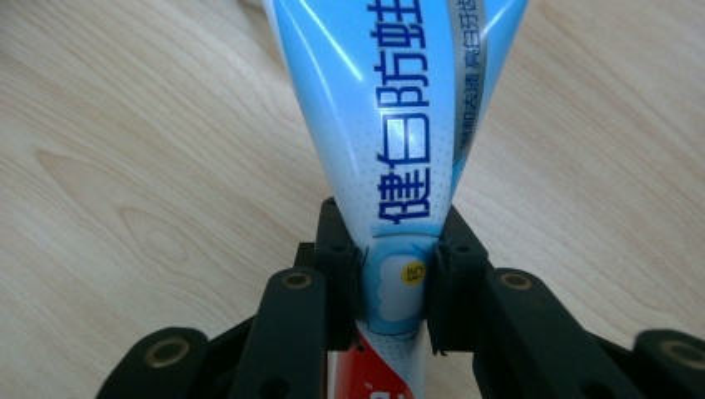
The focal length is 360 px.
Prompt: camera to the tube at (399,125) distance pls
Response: 0.071 m

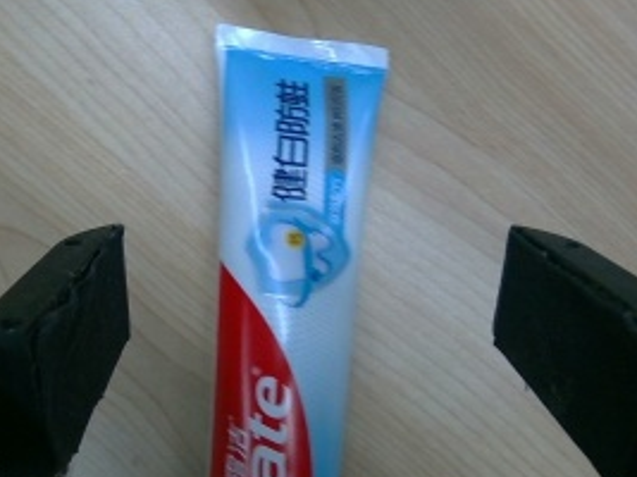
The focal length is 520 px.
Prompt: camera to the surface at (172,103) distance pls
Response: 0.170 m

